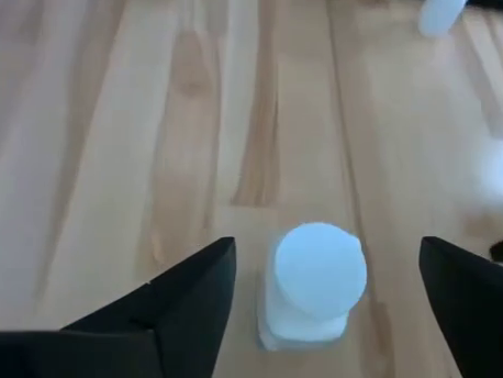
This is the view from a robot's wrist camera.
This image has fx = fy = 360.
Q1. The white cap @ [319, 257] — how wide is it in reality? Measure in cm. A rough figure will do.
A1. 4 centimetres.

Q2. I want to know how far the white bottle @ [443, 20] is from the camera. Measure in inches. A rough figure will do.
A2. 15 inches.

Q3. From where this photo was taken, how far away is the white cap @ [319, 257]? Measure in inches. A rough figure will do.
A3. 6 inches.

